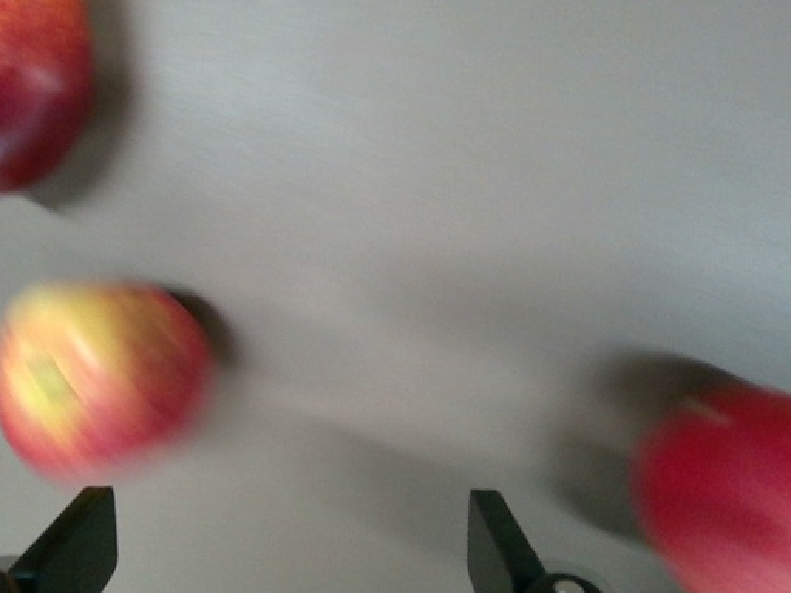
Scanning the gripper left-to-right across the camera view, does it line up with the pinkish-red round fruit at pixel (742, 511) after or before crossing where it is now? Answer: After.
From the middle of the image, which direction, right or left, should a sideways sweep go so that it reaches the border having never met the pinkish-red round fruit at pixel (742, 511)? Answer: Left.
